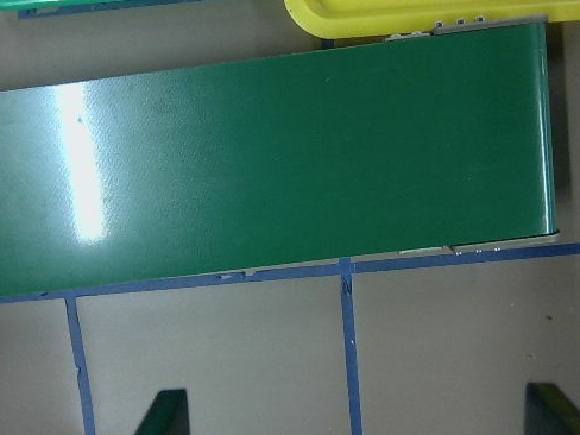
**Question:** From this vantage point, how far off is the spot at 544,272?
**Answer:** 19 inches.

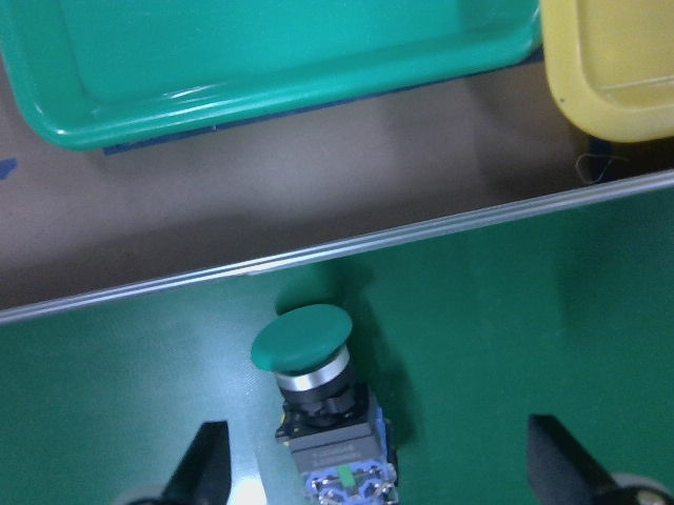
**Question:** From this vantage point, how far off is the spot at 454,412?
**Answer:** 8 inches.

